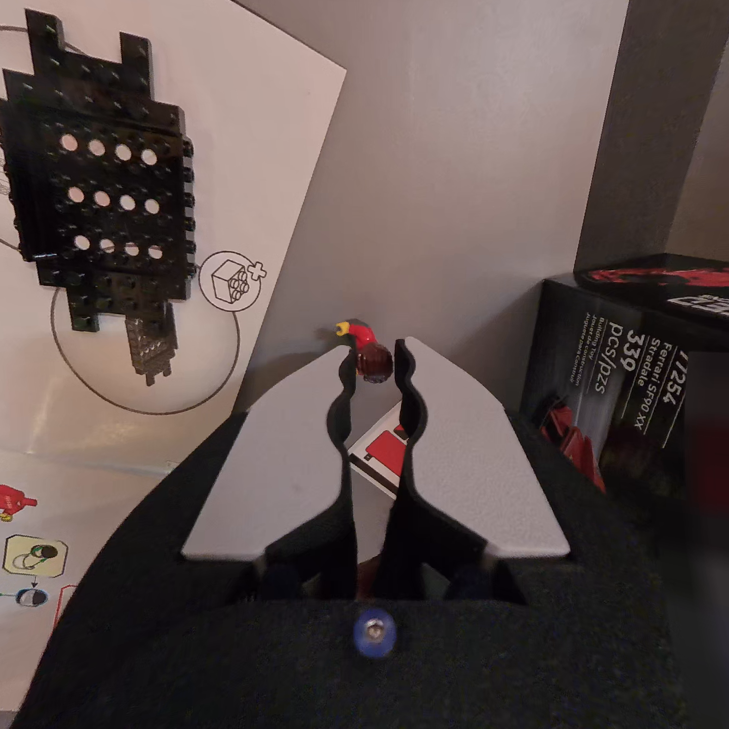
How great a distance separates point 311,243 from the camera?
0.156 m

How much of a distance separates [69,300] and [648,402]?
0.675 feet

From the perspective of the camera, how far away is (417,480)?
0.244ft

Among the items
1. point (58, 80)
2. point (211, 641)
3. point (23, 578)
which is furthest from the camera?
point (23, 578)

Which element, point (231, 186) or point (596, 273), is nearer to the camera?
point (231, 186)

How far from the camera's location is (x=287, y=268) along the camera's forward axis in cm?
15.9

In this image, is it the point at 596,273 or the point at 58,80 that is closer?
the point at 58,80

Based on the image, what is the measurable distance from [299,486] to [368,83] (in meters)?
0.143

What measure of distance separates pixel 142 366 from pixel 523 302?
176 mm

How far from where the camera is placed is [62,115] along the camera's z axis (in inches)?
5.12

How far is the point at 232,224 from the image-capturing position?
0.492ft

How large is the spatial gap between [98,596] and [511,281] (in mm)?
177

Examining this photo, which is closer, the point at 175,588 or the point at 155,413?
the point at 175,588

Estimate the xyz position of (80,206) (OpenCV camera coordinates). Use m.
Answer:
(-0.100, -0.055, 0.140)

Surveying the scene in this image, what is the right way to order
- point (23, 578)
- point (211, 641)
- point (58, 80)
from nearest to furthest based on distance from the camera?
point (211, 641)
point (58, 80)
point (23, 578)

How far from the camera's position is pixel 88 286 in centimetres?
14.5

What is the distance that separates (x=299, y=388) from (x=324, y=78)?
0.371ft

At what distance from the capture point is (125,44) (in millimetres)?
122

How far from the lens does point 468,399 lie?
0.096 m

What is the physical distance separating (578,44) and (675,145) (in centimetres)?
6.4

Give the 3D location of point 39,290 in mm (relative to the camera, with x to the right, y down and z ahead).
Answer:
(-123, -27, 149)

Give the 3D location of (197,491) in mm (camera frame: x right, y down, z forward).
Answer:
(-33, 26, 75)

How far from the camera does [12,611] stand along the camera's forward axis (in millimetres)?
199
